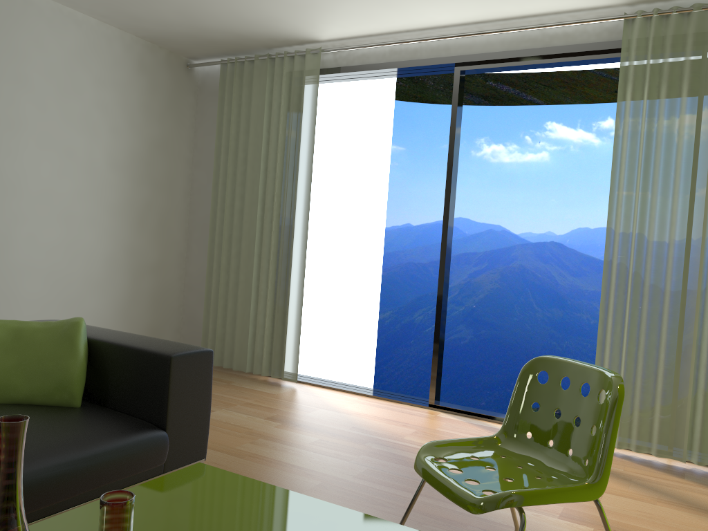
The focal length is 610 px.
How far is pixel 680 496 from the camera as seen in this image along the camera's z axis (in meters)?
2.98

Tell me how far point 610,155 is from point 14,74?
8.34m

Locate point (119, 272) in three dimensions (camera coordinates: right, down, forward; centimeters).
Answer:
(-186, 6, 488)

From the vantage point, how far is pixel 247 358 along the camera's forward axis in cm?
493

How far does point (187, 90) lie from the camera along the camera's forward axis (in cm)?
535

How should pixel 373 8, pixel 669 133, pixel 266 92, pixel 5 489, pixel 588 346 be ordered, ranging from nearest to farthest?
pixel 5 489 → pixel 669 133 → pixel 373 8 → pixel 266 92 → pixel 588 346

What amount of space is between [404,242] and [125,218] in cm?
622

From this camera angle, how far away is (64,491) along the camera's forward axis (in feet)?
6.41

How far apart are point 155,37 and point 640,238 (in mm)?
3844

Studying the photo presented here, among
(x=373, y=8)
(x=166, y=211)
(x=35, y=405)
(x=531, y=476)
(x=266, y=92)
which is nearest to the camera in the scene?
(x=531, y=476)

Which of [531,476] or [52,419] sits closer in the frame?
[531,476]

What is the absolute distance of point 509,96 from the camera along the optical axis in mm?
10197

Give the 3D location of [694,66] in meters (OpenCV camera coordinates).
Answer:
(1.91, -1.12, 3.44)

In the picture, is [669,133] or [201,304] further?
[201,304]

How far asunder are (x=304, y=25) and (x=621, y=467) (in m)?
3.48

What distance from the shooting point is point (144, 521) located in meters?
1.55

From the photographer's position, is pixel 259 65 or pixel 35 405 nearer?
pixel 35 405

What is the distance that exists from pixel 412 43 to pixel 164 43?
6.65ft

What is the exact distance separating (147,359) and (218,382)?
2321 mm

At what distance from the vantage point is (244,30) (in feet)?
14.9

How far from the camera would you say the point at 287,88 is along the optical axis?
483cm

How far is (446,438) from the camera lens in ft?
12.0

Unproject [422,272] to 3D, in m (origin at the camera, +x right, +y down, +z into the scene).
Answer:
(1.17, 0.11, 10.51)
